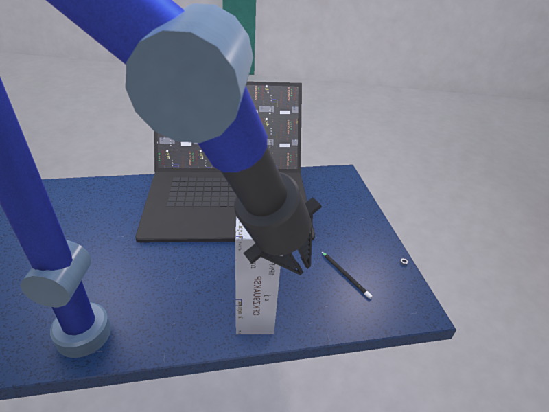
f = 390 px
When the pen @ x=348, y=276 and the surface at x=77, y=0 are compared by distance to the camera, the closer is the surface at x=77, y=0.
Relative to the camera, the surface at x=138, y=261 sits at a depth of 72.2 centimetres.
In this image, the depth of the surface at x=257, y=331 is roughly 60.8 centimetres.
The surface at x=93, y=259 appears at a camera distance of 71.8 centimetres.
